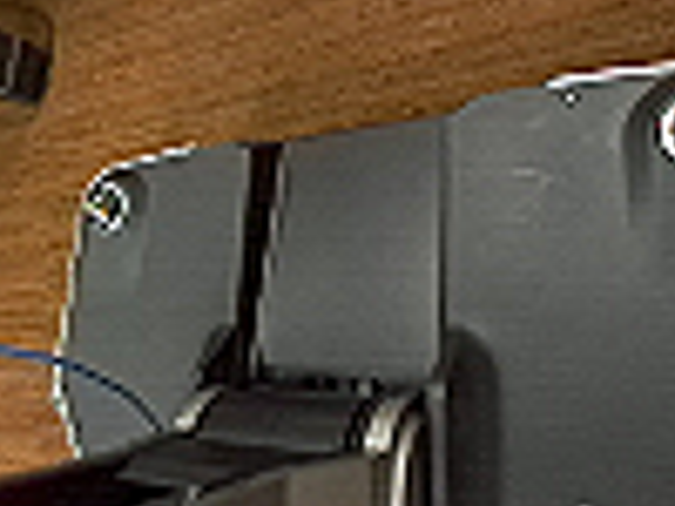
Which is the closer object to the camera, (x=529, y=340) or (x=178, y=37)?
(x=529, y=340)

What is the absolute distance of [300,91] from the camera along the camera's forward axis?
2.295 ft

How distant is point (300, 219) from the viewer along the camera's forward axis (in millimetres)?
591

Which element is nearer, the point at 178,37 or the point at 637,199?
the point at 637,199

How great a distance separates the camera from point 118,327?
0.62m

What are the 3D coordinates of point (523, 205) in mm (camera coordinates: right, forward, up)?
(136, 461, 35)

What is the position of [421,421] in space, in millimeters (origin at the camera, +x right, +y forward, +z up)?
(54, 395, -108)

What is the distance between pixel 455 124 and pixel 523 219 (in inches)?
3.85

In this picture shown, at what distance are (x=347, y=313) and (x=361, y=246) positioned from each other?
0.06m

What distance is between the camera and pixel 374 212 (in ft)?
1.83

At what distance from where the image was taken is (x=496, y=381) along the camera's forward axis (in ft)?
1.43

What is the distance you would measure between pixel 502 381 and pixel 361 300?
0.15 metres

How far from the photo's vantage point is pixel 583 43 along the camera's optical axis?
22.12 inches

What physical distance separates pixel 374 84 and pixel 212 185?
0.699 feet

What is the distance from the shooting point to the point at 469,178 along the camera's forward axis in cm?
48.3

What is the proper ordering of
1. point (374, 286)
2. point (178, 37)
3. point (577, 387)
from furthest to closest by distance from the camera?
point (178, 37)
point (374, 286)
point (577, 387)

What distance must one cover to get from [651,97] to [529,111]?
0.08 meters

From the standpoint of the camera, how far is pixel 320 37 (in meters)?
0.72

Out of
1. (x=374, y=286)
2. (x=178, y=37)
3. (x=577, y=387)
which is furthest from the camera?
(x=178, y=37)

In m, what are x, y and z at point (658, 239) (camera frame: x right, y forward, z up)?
(0.213, 0.421, 0.009)

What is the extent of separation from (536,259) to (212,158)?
1.078ft

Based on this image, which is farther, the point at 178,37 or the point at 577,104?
the point at 178,37

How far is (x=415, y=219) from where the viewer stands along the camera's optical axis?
0.54m
